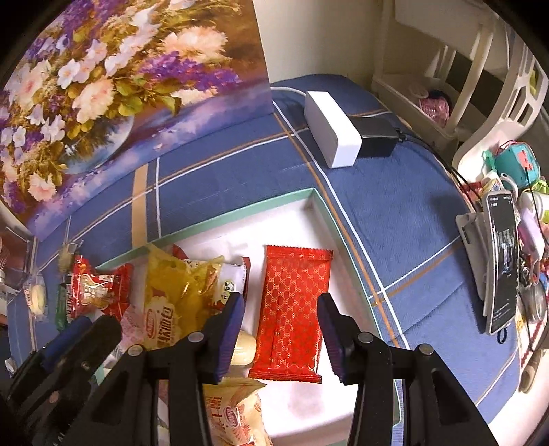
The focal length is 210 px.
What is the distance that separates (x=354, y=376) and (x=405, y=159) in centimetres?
27.9

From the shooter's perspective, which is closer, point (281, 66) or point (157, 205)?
point (157, 205)

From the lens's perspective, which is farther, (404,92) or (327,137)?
(404,92)

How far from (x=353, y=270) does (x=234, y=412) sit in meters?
0.14

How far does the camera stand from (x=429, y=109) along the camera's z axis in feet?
1.06

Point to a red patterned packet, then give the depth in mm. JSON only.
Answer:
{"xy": [291, 309], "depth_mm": 168}

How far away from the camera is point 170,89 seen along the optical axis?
0.20 metres

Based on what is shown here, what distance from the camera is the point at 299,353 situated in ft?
0.50

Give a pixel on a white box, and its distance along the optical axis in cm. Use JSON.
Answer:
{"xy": [333, 127], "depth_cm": 19.6}

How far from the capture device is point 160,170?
0.855 ft

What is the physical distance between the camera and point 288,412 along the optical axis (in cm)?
14.3

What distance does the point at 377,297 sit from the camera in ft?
0.58

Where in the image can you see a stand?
(502, 260)

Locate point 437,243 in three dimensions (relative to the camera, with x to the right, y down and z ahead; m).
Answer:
(0.180, 0.002, 0.189)

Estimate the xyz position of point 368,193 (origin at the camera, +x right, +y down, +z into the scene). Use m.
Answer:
(0.102, -0.054, 0.217)

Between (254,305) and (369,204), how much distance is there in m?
0.16

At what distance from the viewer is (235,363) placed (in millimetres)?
145

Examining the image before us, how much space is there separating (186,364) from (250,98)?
31.4 cm

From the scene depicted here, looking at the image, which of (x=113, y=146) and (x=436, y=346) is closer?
(x=436, y=346)

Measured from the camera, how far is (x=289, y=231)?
0.676ft
